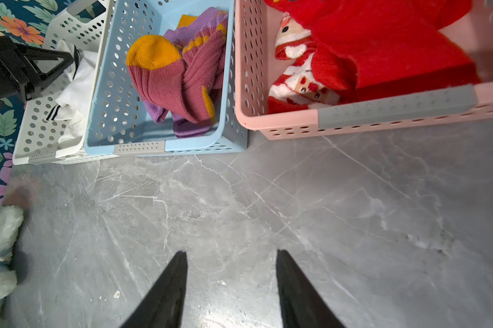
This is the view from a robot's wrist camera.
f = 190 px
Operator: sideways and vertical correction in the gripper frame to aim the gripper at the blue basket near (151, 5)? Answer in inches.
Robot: 5.6in left, then 6.0in up
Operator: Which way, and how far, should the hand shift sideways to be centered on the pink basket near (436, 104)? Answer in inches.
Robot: 4.8in right
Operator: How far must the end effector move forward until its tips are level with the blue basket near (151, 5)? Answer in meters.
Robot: ~0.367m
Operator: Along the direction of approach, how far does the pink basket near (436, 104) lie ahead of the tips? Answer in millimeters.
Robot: ~51mm
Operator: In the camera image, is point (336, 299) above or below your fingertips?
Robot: below
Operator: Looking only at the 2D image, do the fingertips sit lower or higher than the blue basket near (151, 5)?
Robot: lower
